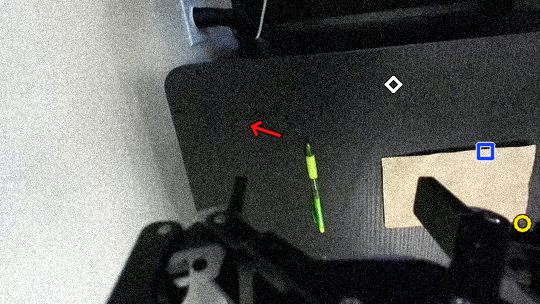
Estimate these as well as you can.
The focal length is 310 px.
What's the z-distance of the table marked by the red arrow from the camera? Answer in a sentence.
The table marked by the red arrow has a depth from the camera of 385 mm.

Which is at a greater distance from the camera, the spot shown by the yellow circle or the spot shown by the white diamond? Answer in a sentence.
Between the spot shown by the yellow circle and the spot shown by the white diamond, the one lying at greater depth is the spot shown by the yellow circle.

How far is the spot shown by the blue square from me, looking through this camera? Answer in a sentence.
Seen from the camera, the spot shown by the blue square lies at a depth of 369 mm.

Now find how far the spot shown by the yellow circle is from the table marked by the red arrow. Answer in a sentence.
The table marked by the red arrow and the spot shown by the yellow circle sit about 374 mm from each other.

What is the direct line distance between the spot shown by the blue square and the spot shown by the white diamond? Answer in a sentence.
From the spot shown by the blue square to the spot shown by the white diamond it is 141 mm.

